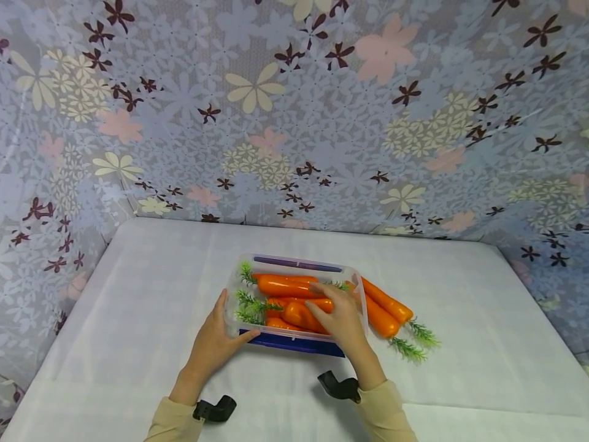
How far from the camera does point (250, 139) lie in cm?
54.2

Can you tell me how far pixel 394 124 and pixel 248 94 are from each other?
0.254 metres

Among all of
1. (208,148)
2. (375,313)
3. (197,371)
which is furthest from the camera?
(375,313)

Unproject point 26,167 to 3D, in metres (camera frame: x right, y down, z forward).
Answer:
(-0.381, -0.085, 0.381)

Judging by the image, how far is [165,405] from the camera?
42.0cm

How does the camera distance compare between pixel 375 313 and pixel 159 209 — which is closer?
pixel 375 313

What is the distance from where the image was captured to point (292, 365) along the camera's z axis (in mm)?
551

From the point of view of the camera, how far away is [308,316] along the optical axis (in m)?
0.551

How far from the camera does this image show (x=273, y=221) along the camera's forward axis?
796 mm

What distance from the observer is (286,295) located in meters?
0.583

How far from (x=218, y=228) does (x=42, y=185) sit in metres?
0.417

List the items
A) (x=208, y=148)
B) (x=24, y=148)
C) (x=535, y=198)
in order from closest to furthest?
1. (x=24, y=148)
2. (x=208, y=148)
3. (x=535, y=198)

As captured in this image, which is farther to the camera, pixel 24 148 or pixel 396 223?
pixel 396 223

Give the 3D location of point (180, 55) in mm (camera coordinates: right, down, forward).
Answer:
(-165, -267, 414)

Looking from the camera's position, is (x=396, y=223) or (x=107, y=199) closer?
(x=107, y=199)

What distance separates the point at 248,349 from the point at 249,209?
0.359m

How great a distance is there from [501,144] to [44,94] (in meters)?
0.789

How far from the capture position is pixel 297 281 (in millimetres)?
617

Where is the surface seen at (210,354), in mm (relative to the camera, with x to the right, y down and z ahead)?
(-138, 243, 474)

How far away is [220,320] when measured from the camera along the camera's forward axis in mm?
509

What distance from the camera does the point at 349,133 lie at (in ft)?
1.734

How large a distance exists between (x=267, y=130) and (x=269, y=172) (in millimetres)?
114

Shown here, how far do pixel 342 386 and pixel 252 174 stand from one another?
453 mm
